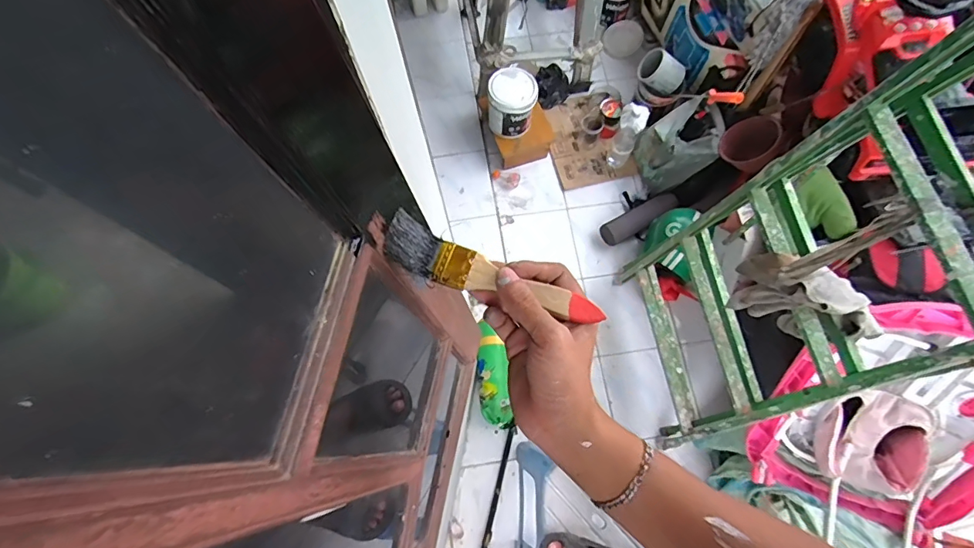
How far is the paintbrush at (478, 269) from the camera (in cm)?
34.7
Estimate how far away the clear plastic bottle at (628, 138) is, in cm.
185.1
